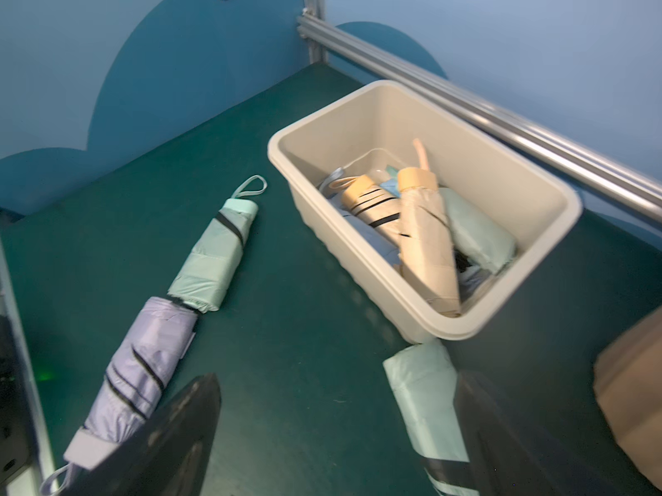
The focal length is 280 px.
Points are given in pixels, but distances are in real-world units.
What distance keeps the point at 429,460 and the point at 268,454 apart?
0.534 feet

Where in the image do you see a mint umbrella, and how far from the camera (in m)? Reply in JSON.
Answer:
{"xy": [214, 259], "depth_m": 0.390}

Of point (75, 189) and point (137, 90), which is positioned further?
point (75, 189)

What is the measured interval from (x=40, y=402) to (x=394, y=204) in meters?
0.485

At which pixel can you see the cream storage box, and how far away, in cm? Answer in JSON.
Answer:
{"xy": [409, 307], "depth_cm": 24.2}

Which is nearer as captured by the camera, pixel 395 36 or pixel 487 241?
pixel 487 241

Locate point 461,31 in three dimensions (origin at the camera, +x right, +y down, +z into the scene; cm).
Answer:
(21.2, -32.7, 43.7)

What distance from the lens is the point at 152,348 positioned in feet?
1.079

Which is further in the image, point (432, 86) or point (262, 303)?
point (432, 86)

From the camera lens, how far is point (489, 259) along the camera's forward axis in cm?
32.9

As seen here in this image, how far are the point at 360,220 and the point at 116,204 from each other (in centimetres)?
43.5

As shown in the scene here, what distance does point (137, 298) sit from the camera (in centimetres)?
40.1

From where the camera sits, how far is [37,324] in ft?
1.267

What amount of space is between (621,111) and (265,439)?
0.572 meters

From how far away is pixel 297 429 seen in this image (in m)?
0.314

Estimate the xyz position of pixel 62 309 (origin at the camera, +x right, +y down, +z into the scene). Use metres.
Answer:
(-0.373, 0.080, 0.395)

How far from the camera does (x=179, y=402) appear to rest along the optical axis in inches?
3.02

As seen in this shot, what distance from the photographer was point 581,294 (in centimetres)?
38.1

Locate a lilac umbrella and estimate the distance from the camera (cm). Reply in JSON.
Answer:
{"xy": [140, 366], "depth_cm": 31.8}

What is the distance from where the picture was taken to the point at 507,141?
0.451 metres
